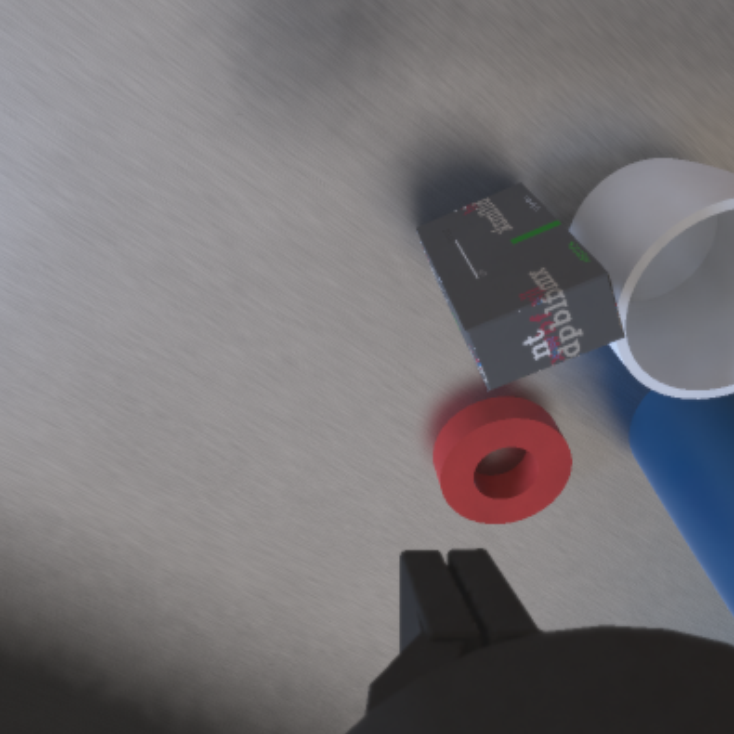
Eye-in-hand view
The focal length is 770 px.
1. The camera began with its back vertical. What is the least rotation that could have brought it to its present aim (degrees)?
59°
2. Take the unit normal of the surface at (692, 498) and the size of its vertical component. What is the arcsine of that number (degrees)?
2°
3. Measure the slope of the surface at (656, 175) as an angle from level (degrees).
84°
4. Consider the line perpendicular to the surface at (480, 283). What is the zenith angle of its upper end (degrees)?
90°
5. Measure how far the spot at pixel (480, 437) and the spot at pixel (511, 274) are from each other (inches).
4.7 inches
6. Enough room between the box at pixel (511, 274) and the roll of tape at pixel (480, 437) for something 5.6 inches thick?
no
